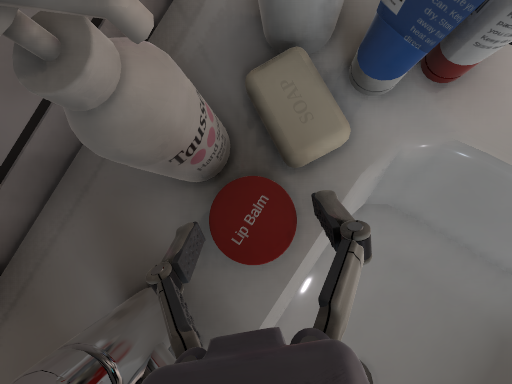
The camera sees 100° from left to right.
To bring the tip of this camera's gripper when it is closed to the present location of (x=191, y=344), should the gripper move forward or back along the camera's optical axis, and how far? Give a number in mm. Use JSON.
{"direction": "back", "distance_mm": 58}

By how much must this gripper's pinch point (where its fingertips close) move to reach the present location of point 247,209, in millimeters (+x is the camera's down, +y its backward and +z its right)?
(-8, -6, -5)

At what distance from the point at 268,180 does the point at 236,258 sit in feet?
0.172

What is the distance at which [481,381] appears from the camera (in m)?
0.234

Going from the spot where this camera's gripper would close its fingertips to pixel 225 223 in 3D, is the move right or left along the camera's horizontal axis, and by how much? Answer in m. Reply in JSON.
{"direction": "left", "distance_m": 0.019}

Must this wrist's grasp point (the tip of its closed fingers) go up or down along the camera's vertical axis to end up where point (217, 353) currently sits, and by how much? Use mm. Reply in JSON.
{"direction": "down", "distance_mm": 22}

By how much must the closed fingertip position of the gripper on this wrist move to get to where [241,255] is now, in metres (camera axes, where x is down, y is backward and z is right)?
(0.020, -0.005, -0.009)

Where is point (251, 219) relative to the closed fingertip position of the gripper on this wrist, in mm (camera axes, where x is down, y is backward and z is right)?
(-2, -6, -3)

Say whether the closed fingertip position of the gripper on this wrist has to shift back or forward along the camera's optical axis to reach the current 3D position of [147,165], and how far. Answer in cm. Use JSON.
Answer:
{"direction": "back", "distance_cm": 2.0}

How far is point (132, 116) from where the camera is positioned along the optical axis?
0.084 metres

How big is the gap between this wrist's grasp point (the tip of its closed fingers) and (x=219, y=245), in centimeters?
2.8

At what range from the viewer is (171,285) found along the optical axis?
91mm

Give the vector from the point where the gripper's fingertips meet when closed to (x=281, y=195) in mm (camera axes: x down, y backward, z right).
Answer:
(-17, -4, 16)

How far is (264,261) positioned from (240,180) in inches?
2.06

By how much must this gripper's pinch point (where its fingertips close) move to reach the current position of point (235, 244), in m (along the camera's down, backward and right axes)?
(0.013, -0.006, -0.013)

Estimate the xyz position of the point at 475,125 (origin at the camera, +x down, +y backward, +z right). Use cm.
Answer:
(-4.9, -15.7, 16.1)

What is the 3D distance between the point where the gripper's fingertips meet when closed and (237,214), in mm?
14

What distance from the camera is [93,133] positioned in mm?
86

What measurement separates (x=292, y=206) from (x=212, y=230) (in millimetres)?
53

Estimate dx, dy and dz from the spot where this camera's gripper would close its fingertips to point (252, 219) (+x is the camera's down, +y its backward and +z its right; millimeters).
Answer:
(-2, -6, -2)
